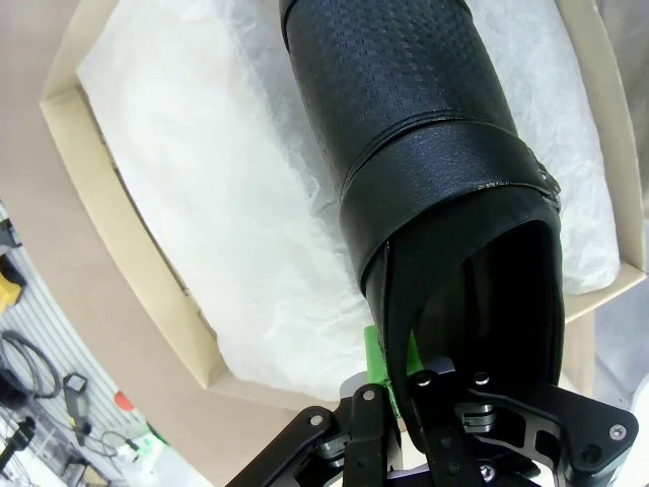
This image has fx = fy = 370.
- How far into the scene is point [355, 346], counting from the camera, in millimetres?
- Somewhere near 232 mm.
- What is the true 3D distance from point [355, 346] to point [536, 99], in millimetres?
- 194 mm or so.
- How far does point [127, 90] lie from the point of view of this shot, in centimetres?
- It's about 22.9 cm away.
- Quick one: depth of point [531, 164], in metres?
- Somewhere near 0.095 m.
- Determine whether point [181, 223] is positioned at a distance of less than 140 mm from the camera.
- no
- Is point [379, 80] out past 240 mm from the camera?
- no
